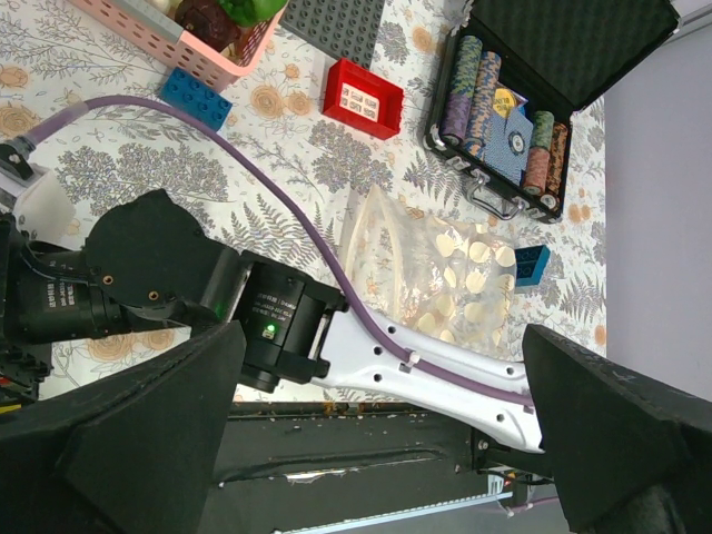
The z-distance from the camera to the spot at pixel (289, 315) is three hundred fifteen millimetres.
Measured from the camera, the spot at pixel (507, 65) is seven hundred fifty-nine millimetres away.
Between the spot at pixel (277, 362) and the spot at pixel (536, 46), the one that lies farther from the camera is the spot at pixel (536, 46).
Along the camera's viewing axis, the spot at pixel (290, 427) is five hundred thirty-two millimetres out.
